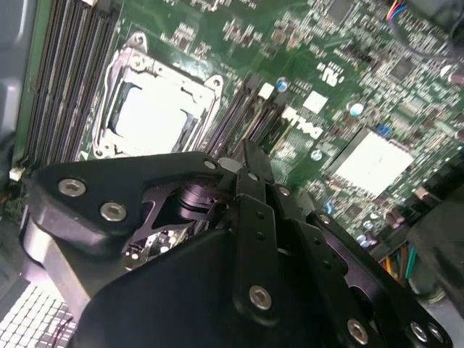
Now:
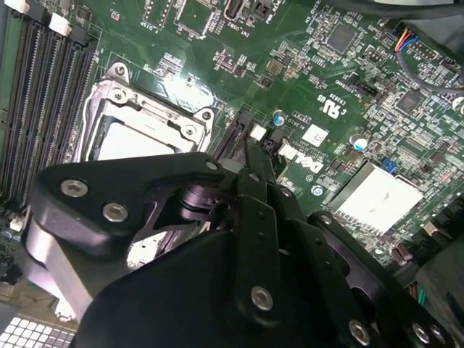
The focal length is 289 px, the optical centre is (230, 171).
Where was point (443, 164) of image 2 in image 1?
[433, 130]
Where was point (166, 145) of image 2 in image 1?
[179, 110]
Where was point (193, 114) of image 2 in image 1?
[204, 82]
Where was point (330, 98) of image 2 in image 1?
[329, 66]
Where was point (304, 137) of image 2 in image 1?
[304, 104]
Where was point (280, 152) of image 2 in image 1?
[283, 115]
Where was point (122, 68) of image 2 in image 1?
[141, 38]
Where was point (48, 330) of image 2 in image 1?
hidden
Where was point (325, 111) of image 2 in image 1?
[324, 79]
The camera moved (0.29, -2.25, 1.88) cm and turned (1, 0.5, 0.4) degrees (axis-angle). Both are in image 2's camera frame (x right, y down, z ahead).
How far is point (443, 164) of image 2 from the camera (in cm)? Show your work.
Match in image 1: (433, 130)
Lens distortion: small
Without the rotation = (433, 130) rotated by (-1, -0.5, -0.4) degrees = (429, 134)
Disparity in y = 134 - 164 = -30 px
Pixels from centre = 134 - 171 = -37 px
Depth = (focal length * move down - pixels from centre * move ahead) / disparity = (289 * (-2.25) - (-37) * 1.88) / (-30) = (-650.25 - (-69.56)) / (-30) = -580.69 / (-30) = 19.4 cm
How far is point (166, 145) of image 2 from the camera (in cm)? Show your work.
Match in image 1: (179, 110)
Lens distortion: small
Without the rotation = (179, 110) rotated by (-1, -0.5, -0.4) degrees = (176, 116)
Disparity in y = 116 - 145 = -29 px
Pixels from centre = 116 - 171 = -55 px
Depth = (focal length * move down - pixels from centre * move ahead) / disparity = (289 * (-2.25) - (-55) * 1.88) / (-29) = (-650.25 - (-103.4)) / (-29) = -546.85 / (-29) = 18.9 cm
